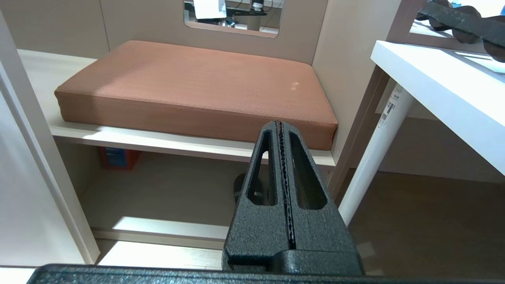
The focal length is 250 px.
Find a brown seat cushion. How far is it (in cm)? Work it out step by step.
Location: (189, 82)
Opposite edges: (72, 76), (333, 112)
Apparent size = √((333 − 72)² + (112 − 76)²) = 263 px
Real size ≈ 65.5 cm
Depth = focal length × real size / apparent size = 250 × 65.5 / 263 = 62.3 cm
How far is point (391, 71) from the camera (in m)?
0.392
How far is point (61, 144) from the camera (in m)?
0.687
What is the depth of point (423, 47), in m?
0.452
